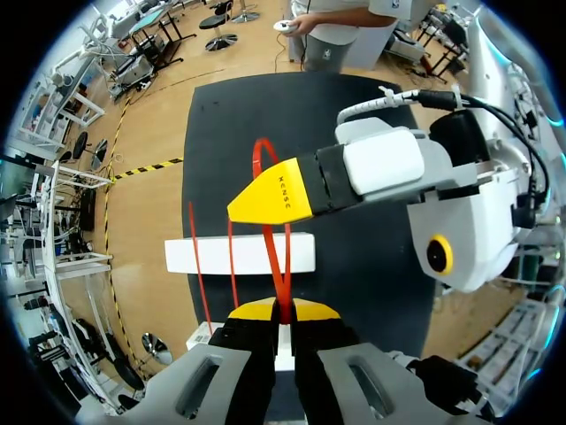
<question>Tell me which of the spot at pixel x=325, y=119 and the spot at pixel x=200, y=265 is more distant from the lens.</question>
<answer>spot at pixel x=325, y=119</answer>
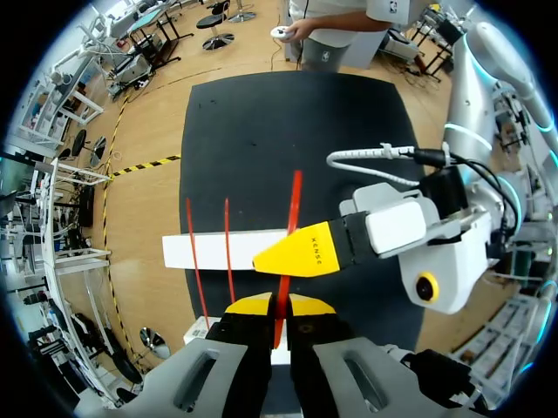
<question>Tell me which of the spot at pixel x=166, y=172 and the spot at pixel x=205, y=111 is more distant from the lens.</question>
<answer>spot at pixel x=166, y=172</answer>
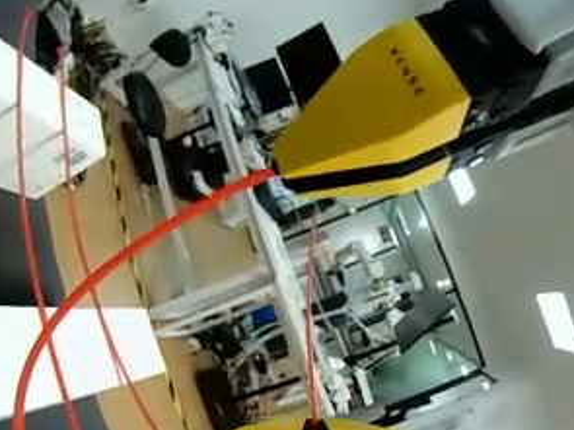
<question>Tell me which of the spot at pixel x=129, y=47 and the spot at pixel x=12, y=246 is more distant from the lens.</question>
<answer>spot at pixel x=129, y=47</answer>
